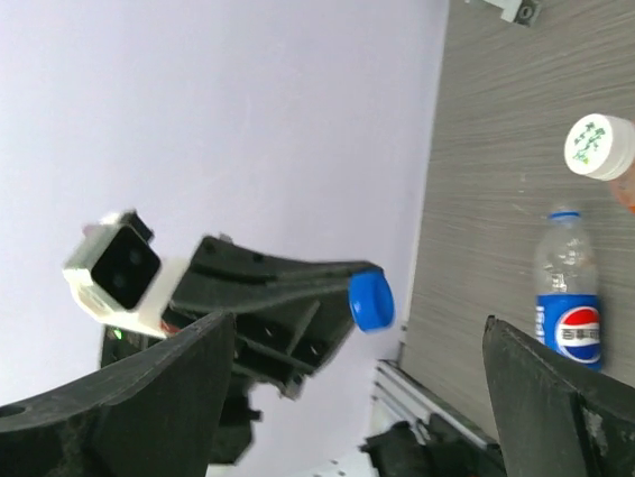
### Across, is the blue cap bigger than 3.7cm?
No.

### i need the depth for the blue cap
Around 23.3cm.

